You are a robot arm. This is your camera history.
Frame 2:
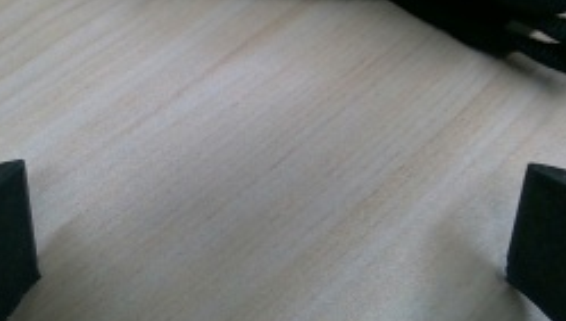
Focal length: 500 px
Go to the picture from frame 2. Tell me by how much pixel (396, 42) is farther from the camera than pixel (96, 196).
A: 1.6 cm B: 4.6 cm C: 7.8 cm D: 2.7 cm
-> D
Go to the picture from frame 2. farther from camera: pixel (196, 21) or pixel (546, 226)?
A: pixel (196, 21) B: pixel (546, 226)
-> A
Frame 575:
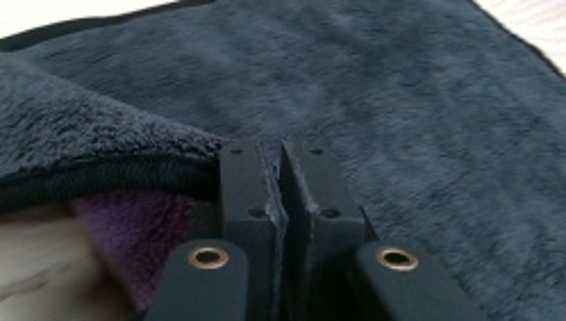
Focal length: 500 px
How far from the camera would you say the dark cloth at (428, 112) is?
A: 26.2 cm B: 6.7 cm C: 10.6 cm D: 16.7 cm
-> A
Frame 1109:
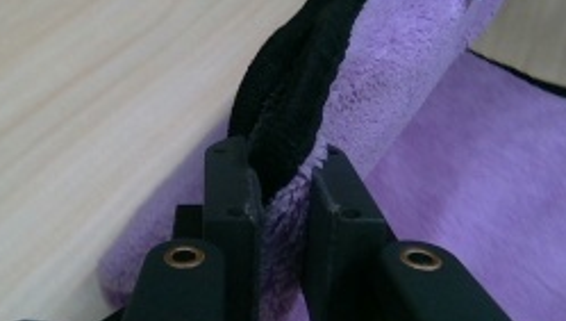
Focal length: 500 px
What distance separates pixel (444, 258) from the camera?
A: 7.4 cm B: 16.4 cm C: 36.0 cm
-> A
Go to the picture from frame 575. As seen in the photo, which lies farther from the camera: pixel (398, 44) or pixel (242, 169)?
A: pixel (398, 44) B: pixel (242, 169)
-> A
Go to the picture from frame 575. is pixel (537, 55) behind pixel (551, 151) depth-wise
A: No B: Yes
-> B
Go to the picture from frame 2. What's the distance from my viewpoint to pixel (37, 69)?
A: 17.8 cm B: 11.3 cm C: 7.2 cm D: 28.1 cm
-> B
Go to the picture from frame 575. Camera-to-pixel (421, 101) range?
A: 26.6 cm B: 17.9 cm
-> A
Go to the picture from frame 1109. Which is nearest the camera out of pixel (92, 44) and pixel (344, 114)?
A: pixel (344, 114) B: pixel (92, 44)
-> A
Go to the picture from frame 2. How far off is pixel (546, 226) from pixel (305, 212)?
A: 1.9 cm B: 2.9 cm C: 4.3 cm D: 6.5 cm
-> C
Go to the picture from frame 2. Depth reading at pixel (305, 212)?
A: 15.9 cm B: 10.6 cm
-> B
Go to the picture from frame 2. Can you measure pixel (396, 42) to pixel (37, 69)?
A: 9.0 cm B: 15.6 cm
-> A
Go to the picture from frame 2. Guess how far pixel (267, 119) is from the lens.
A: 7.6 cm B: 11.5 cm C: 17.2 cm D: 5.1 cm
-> B
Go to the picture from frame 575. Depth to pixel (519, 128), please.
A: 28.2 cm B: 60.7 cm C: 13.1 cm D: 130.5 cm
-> A
